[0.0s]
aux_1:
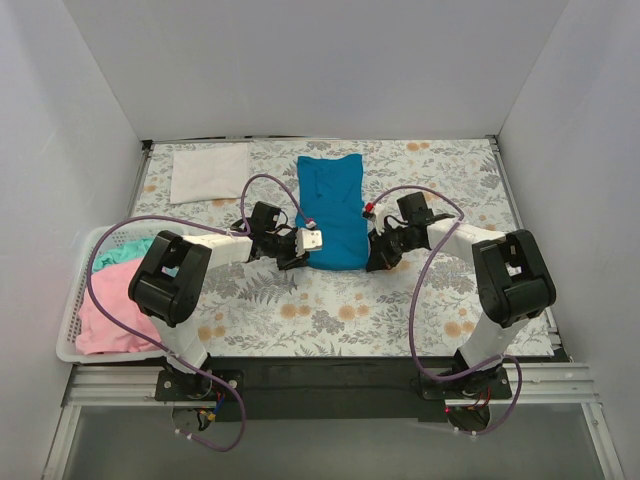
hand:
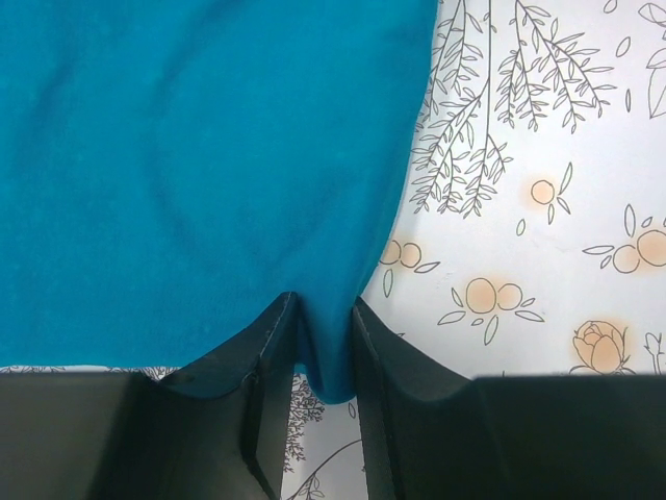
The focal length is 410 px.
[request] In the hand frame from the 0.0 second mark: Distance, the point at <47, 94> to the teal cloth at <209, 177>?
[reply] 7.0 cm
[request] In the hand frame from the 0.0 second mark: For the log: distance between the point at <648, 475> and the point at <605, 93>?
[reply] 15.4 cm
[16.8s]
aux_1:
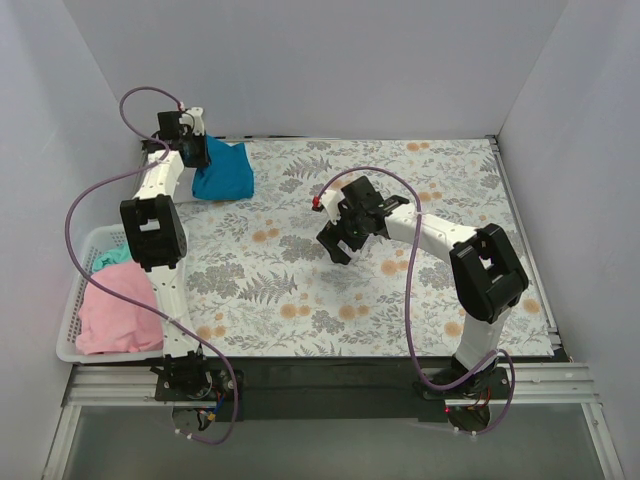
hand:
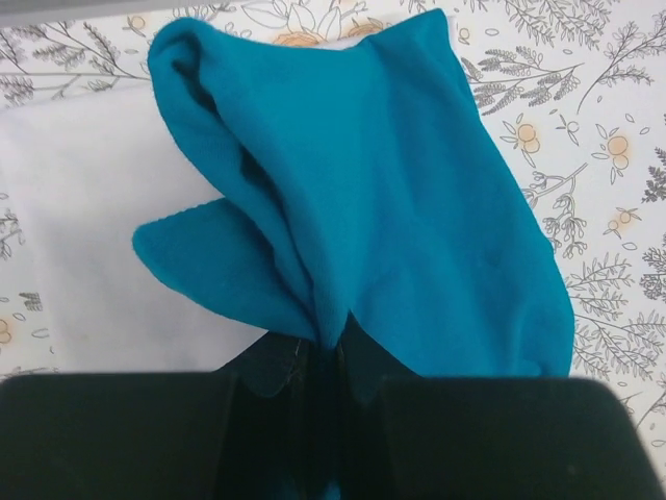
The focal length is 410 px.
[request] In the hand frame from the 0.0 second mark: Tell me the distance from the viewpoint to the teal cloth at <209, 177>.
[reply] 15.3 cm
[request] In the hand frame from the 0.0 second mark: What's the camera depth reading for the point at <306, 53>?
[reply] 14.9 cm
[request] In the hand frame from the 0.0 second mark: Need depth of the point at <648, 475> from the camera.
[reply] 2.9 cm
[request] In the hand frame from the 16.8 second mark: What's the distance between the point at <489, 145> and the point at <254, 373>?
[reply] 18.1 cm
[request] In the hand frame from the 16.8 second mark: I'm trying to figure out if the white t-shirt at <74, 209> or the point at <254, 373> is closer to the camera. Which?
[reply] The point at <254, 373>
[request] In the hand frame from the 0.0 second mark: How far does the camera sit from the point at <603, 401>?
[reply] 3.2 cm
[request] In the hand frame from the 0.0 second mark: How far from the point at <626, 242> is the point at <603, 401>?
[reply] 13.8 cm
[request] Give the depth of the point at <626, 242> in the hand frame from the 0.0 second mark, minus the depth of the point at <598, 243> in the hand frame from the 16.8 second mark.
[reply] -10.1 cm
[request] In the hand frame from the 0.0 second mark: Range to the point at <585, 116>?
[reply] 14.3 cm
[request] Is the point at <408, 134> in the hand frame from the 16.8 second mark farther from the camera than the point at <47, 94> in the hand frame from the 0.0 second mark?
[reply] Yes
